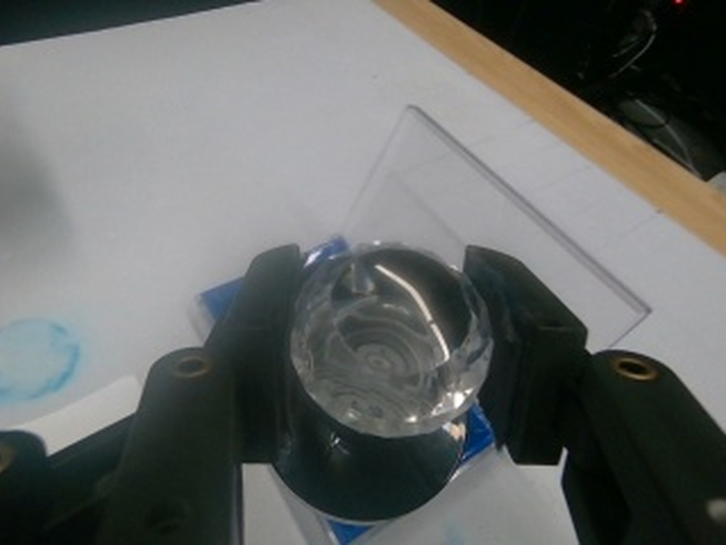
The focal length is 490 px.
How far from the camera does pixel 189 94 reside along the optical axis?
0.373 meters

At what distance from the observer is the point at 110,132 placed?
333 millimetres

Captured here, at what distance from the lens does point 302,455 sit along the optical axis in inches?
3.80

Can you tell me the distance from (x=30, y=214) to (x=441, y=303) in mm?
285

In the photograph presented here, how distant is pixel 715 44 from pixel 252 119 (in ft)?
5.916

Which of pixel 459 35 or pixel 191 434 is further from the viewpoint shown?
pixel 459 35

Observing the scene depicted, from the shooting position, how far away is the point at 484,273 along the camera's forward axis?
98 millimetres

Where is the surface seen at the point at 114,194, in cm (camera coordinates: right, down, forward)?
(-15.5, -4.9, 29.9)

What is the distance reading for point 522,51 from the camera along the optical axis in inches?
55.46

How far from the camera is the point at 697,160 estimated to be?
1.620 metres

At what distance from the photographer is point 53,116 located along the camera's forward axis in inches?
13.24

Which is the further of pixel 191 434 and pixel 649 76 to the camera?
pixel 649 76

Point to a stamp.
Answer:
[384, 341]

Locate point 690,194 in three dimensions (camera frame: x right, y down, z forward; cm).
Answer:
(26.1, -6.3, 40.3)

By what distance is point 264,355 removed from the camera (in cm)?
7.7

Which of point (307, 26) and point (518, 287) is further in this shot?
point (307, 26)

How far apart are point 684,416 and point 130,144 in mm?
349

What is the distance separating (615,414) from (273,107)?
35.8 centimetres
